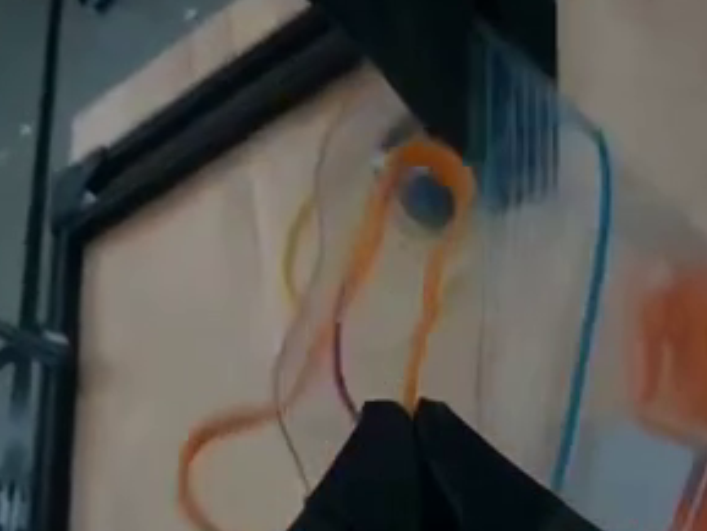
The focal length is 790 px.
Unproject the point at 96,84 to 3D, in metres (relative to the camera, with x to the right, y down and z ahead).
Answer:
(-0.814, -0.570, 2.524)

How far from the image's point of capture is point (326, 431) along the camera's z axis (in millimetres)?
423

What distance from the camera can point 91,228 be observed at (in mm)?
641

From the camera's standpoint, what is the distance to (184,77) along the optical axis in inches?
26.71

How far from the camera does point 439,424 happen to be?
0.318ft

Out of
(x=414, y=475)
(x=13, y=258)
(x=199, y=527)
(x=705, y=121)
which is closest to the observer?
(x=414, y=475)

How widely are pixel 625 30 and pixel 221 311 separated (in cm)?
29.6

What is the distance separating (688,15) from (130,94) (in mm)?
484

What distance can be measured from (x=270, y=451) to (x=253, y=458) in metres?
0.012

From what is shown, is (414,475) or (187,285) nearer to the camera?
(414,475)

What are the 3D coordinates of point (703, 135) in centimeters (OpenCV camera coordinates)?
(17.0, -6.3, 38.7)

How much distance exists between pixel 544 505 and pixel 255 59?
0.574 meters

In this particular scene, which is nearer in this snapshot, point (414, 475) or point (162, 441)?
point (414, 475)

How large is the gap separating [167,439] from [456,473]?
433 millimetres

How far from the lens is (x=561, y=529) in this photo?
69 mm

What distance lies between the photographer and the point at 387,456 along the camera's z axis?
8.6cm

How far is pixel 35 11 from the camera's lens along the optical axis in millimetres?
3127

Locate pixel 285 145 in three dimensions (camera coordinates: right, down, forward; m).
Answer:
(-0.049, -0.084, 0.567)

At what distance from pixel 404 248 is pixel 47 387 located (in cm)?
28.1

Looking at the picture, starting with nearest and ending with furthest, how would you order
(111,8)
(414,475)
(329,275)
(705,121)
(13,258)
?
(414,475) < (705,121) < (329,275) < (13,258) < (111,8)

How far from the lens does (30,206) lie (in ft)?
7.756

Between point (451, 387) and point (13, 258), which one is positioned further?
point (13, 258)

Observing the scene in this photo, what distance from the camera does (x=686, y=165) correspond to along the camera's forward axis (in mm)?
384
